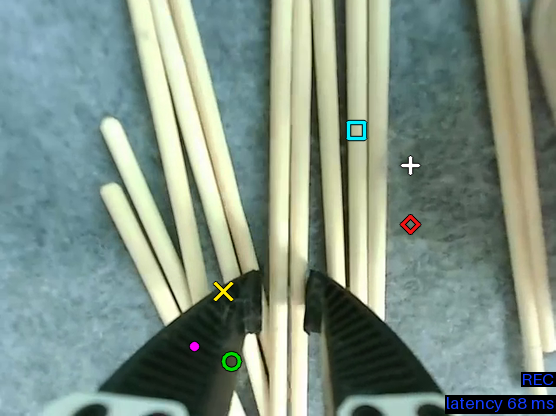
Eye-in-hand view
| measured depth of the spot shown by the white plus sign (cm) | 12.3 |
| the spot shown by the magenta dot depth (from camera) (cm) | 9.2 |
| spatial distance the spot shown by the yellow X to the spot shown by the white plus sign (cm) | 6.8 |
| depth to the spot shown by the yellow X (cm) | 10.8 |
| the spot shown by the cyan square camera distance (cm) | 11.4 |
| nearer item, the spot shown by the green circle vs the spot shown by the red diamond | spot shown by the green circle |
